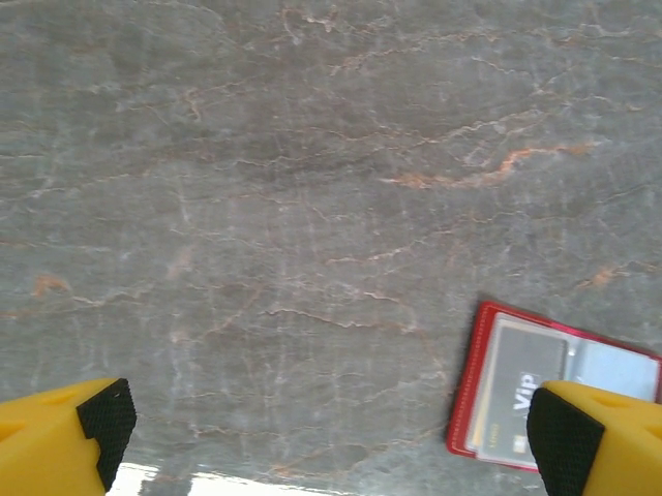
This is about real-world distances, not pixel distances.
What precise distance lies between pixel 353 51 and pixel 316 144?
74 mm

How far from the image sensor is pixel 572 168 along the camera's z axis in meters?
0.309

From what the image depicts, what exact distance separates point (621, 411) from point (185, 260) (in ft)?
0.755

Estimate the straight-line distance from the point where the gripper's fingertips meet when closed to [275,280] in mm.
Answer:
173

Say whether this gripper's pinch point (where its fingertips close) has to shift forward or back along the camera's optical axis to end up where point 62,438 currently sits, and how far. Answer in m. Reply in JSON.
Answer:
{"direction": "back", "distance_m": 0.022}

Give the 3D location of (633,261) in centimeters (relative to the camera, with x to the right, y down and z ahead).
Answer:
(23.8, 1.0, 31.2)

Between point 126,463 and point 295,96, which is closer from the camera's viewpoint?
point 126,463

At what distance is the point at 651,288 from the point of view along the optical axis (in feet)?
1.026

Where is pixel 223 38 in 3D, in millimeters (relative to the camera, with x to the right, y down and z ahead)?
(-68, -140, 270)

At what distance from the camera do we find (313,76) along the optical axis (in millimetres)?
278

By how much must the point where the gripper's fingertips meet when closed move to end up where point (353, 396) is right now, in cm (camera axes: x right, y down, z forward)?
(1.7, 6.2, 17.1)

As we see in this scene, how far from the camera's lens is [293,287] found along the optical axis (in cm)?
26.4

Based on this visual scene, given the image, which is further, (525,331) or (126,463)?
(525,331)

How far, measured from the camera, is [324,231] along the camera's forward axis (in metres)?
0.271

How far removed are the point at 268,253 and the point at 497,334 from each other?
0.540 feet

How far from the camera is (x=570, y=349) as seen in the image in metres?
0.286

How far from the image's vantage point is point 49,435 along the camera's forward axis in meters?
0.068

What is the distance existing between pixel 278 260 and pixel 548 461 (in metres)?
0.196

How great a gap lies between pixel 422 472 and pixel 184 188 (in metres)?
0.243

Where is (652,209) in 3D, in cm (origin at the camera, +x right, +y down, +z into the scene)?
(25.8, -3.2, 31.9)

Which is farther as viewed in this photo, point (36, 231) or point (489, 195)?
point (489, 195)

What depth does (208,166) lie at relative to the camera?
0.261 m

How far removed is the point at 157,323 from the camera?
24.8 cm

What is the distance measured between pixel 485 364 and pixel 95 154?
28.6 centimetres

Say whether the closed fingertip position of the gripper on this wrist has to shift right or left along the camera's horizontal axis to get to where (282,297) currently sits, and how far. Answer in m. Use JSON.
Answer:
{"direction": "left", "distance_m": 0.029}
